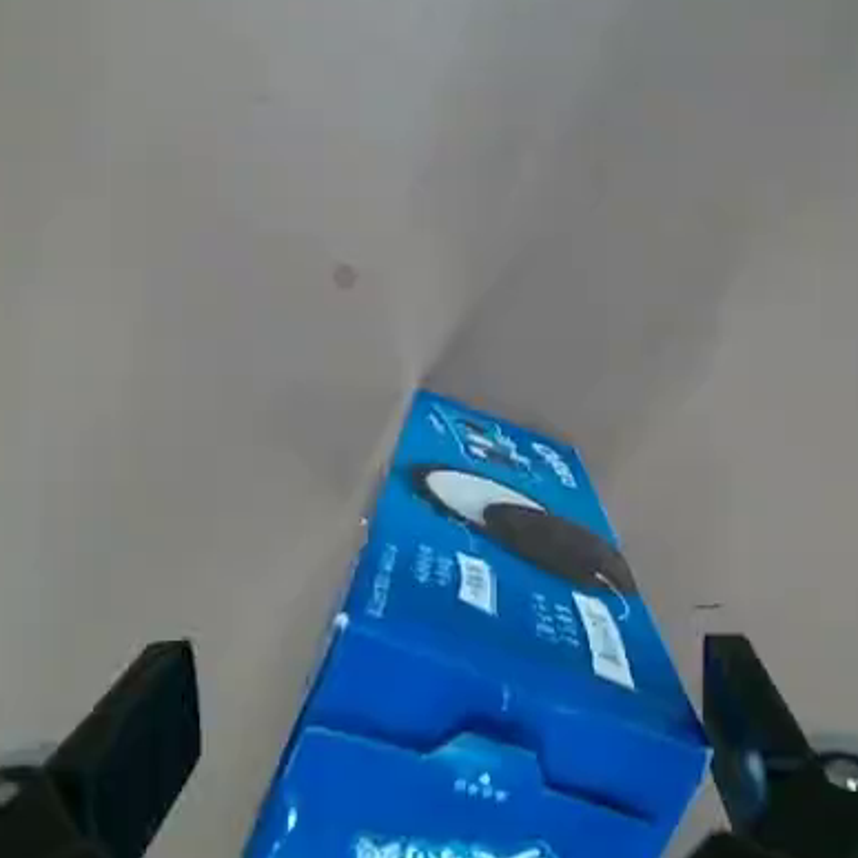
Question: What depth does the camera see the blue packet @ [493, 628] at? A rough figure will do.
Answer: 5 inches.

